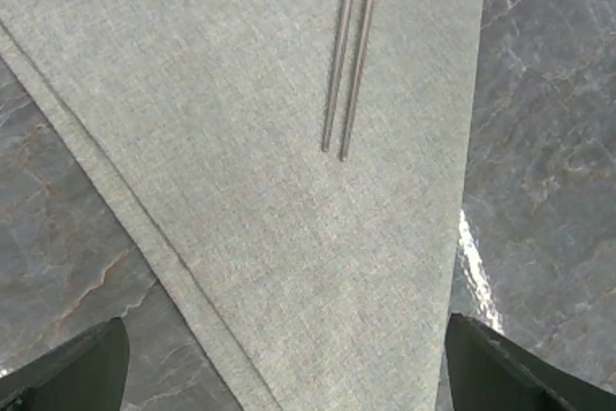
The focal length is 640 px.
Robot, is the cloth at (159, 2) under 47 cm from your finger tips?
Yes.

